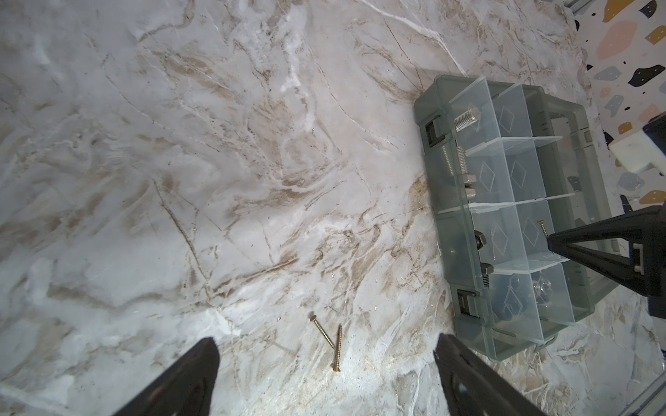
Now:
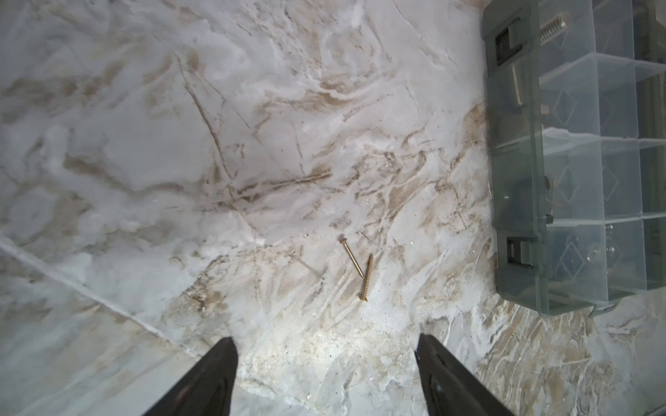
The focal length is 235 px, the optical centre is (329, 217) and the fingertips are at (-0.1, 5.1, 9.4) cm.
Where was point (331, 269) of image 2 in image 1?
[305, 346]
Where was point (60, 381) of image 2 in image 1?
out of view
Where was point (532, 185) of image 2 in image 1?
[468, 249]
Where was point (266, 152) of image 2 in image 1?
[238, 249]
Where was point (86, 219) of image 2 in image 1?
[69, 342]
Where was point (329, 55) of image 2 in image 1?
[288, 157]
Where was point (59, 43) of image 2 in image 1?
[45, 186]
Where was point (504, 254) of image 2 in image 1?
[457, 305]
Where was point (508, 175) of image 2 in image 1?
[452, 233]
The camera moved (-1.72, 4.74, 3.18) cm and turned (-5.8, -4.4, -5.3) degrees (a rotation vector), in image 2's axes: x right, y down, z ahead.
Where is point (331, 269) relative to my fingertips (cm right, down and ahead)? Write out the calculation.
Same point in image 1: (305, 346)
Lens distortion: small, but non-square pixels can throw off triangulation
Estimated depth ≈ 20.3 cm
Right of the camera ≈ 0.2 cm
Down from the camera ≈ 4.2 cm
From the fingertips = (right, down, depth) - fingertips = (0.2, 4.2, 20.3) - (-0.1, 5.1, 9.4) = (0.3, -0.9, 10.9) cm
Between the fingers? no
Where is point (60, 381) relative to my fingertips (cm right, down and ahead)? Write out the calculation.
Same point in image 1: out of view, so can't triangulate
Estimated depth ≈ 15.2 cm
Right of the camera ≈ -17.6 cm
Down from the camera ≈ 9.9 cm
From the fingertips = (right, down, depth) - fingertips = (-17.6, 9.9, 15.2) - (-0.1, 5.1, 9.4) = (-17.5, 4.8, 5.8) cm
Between the fingers? no
